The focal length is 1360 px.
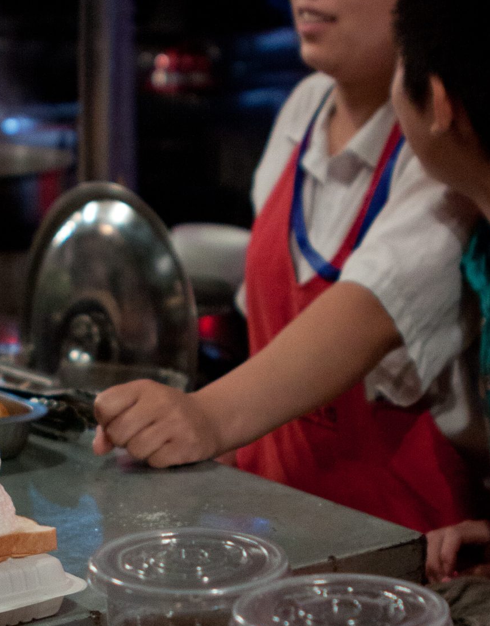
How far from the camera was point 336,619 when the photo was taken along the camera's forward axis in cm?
90

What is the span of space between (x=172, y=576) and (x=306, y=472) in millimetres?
1272

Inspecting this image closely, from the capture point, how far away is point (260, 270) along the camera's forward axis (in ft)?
7.81

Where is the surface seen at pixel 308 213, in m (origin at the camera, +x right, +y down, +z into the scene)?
(0.11, -0.17, 2.33)

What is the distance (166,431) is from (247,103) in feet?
21.1

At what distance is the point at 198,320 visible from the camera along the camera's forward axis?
2591 mm

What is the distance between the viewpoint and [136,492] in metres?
1.55

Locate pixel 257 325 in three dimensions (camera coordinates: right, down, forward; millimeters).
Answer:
(21, 22, 2438)

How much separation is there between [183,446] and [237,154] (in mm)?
6114

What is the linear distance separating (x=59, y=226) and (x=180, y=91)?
5670 mm

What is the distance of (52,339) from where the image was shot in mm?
2239

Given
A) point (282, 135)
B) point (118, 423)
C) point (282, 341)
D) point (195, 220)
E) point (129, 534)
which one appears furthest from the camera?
point (195, 220)

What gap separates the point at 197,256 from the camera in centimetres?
328

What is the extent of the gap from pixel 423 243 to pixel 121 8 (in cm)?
111

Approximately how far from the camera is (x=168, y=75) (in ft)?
25.5

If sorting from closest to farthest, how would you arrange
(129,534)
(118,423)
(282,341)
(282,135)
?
1. (129,534)
2. (118,423)
3. (282,341)
4. (282,135)

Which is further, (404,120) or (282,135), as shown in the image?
(282,135)

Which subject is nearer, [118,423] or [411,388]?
[118,423]

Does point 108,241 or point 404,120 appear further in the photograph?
point 108,241

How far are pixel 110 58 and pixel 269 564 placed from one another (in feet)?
6.16

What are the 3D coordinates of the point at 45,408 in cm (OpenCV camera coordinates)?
(-26, 12, 172)

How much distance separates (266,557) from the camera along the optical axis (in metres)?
1.03

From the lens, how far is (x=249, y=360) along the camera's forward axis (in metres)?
1.92
